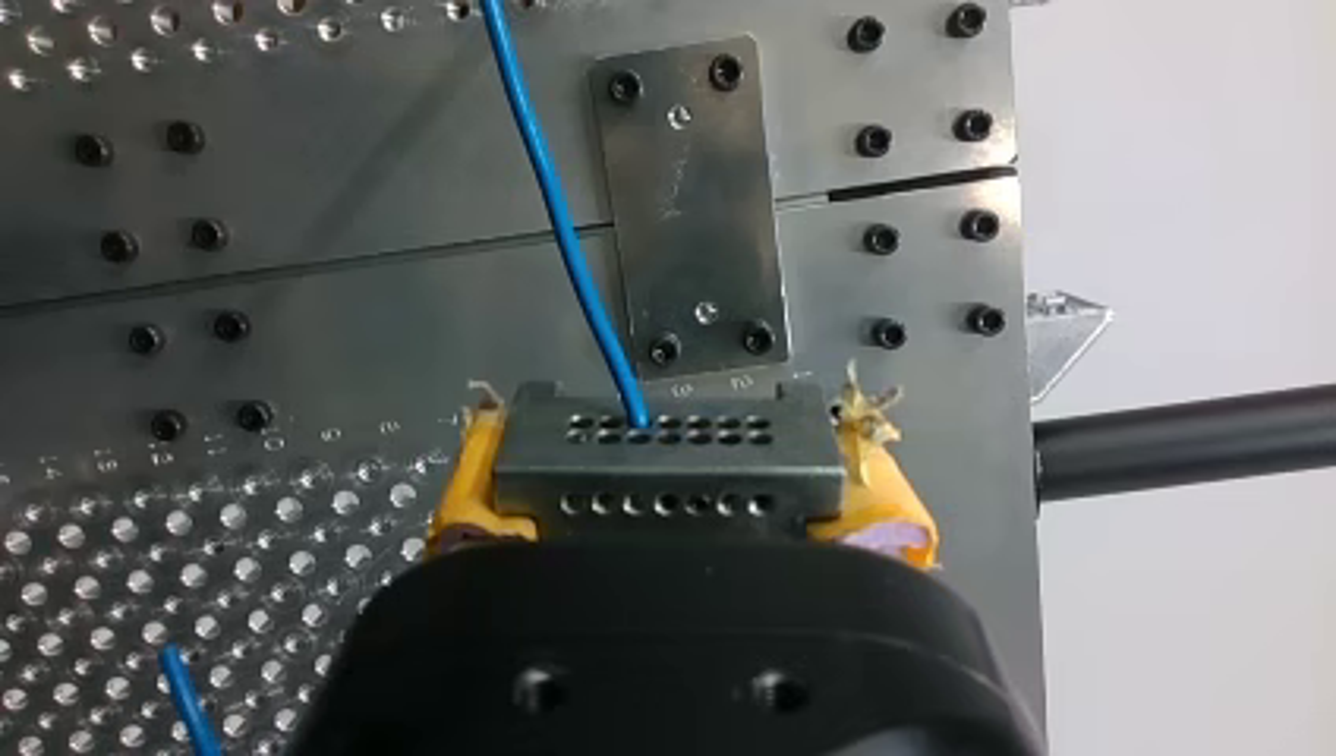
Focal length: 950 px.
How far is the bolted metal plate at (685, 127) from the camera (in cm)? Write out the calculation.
True size ≈ 9.9 cm
Edge pixels: (671, 48), (717, 369)
Size in pixels = √((717 − 671)² + (369 − 48)²) = 324 px
Depth = focal length × true size / size in pixels = 950 × 9.9 / 324 = 29.0 cm
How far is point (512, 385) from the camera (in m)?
0.318
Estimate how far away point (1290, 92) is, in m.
0.330
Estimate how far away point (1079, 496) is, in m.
0.351
